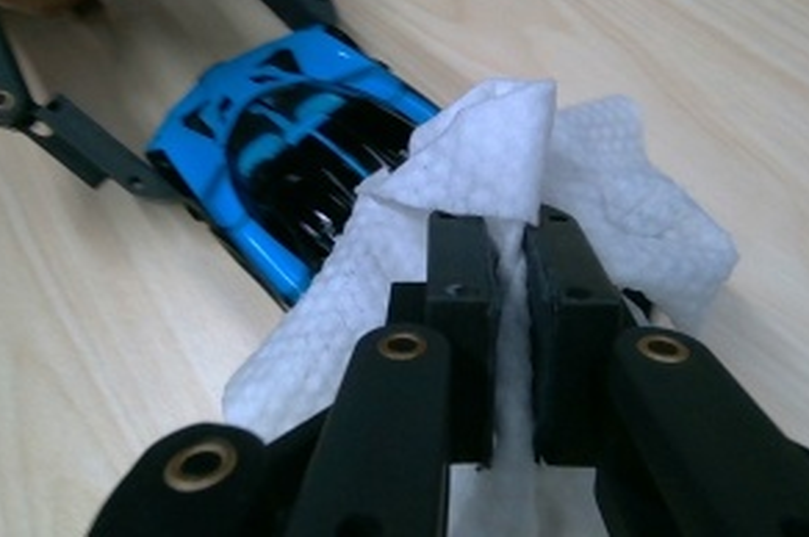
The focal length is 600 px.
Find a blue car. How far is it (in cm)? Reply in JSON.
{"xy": [297, 117], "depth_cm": 15.8}
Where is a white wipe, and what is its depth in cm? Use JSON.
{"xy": [508, 156], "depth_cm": 8.1}
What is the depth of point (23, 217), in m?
0.188
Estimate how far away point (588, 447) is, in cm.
7.4
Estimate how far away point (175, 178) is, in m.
0.158
